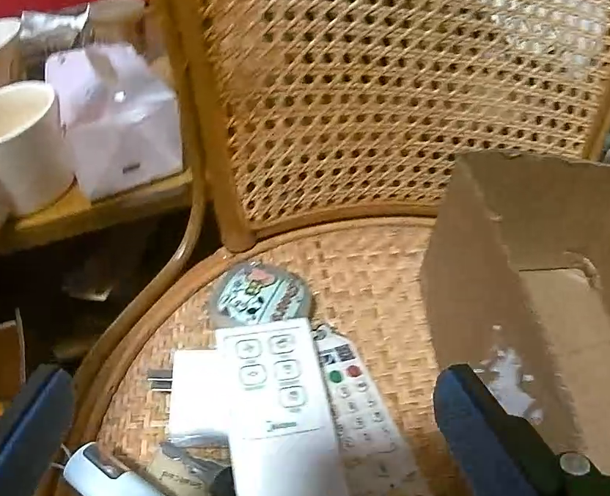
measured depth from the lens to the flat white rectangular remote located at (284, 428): 20.1cm
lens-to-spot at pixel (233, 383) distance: 21.5cm
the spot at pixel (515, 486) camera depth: 7.0cm
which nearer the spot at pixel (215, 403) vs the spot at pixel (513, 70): the spot at pixel (215, 403)
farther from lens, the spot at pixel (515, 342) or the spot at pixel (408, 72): the spot at pixel (408, 72)
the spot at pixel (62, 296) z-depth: 51.2cm
